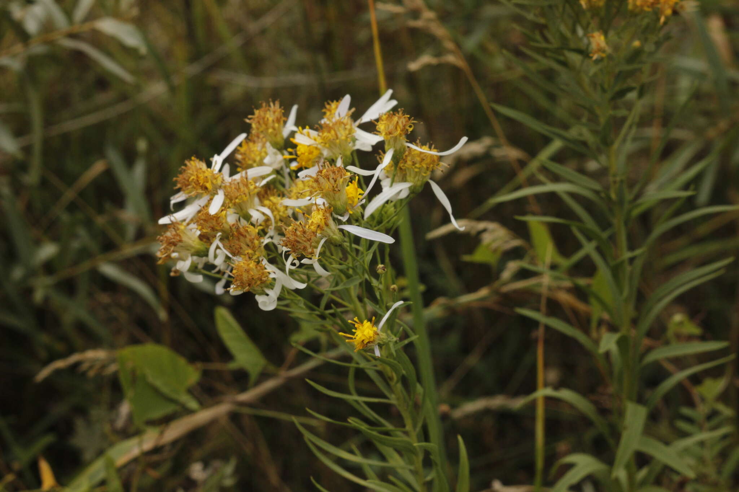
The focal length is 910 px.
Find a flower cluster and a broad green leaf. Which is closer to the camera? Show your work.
Flower cluster: at (293, 199), depth ≈ 19.1 cm
Broad green leaf: at (682, 350), depth ≈ 22.2 cm
Compare the depths: 19.1 < 22.2
Closer to the camera: flower cluster
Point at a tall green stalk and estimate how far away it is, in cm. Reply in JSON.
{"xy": [421, 335], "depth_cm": 22.4}
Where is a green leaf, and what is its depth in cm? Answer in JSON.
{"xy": [574, 403], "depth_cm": 22.5}
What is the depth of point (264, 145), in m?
0.202
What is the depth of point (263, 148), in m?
0.202
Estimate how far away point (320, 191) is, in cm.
18.0
